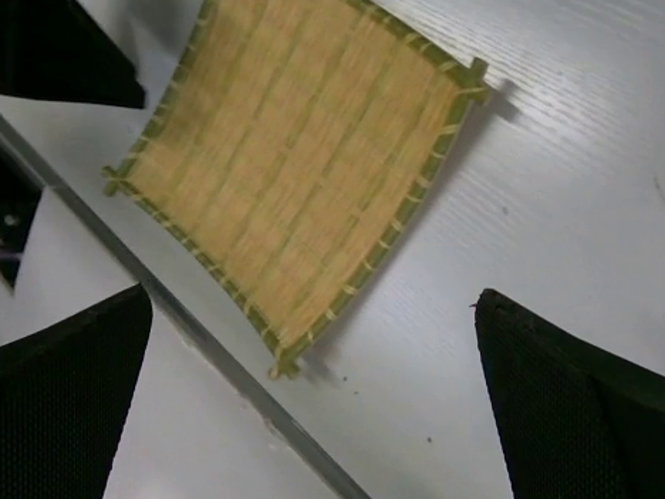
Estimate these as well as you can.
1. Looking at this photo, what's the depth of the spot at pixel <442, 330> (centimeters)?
31.8 centimeters
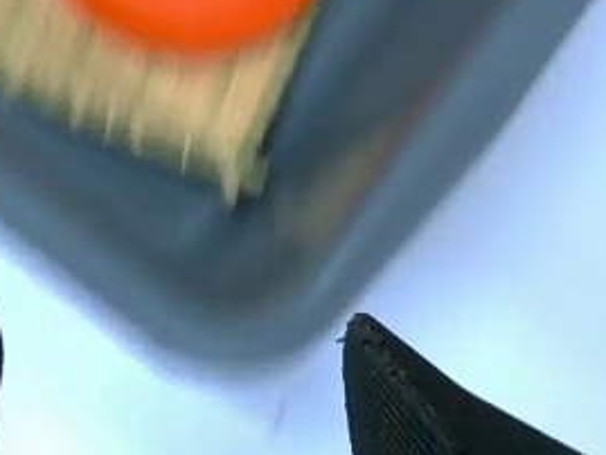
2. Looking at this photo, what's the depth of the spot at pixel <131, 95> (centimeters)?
40.9 centimeters
